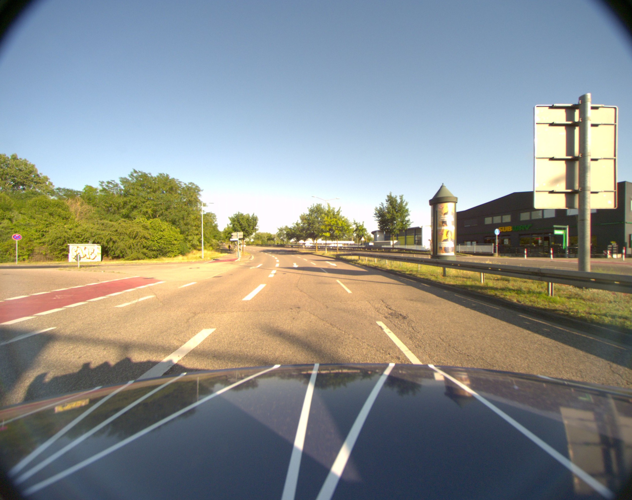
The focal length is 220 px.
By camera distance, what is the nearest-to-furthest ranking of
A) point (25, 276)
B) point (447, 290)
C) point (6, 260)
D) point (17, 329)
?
point (17, 329), point (447, 290), point (25, 276), point (6, 260)

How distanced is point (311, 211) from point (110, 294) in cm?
3844

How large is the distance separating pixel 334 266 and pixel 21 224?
122 feet

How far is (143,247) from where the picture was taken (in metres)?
29.5

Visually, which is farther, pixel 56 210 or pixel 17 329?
pixel 56 210

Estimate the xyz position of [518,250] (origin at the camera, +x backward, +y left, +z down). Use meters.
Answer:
(-27.11, -24.61, -0.21)

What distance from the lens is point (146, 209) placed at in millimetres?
36096

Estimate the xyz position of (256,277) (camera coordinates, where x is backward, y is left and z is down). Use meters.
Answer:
(-12.95, 3.52, 1.47)

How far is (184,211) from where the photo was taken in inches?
1506

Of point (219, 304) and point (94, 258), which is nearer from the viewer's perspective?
point (219, 304)

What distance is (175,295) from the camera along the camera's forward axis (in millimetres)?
8348

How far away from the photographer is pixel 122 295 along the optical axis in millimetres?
8377

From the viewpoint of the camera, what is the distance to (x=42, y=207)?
94.7 feet

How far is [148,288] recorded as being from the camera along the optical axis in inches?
381

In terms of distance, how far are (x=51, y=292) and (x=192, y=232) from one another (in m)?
32.9

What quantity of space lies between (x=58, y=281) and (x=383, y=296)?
1629 cm

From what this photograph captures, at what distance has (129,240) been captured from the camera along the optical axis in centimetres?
2764

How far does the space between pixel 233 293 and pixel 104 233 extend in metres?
28.4

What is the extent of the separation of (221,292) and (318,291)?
13.0 feet

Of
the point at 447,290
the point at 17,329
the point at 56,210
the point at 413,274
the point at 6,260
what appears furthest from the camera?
the point at 56,210

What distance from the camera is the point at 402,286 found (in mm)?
8931

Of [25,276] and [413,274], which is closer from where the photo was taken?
[413,274]

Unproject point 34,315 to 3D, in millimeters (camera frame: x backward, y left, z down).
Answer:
(-5926, 7540, 1682)
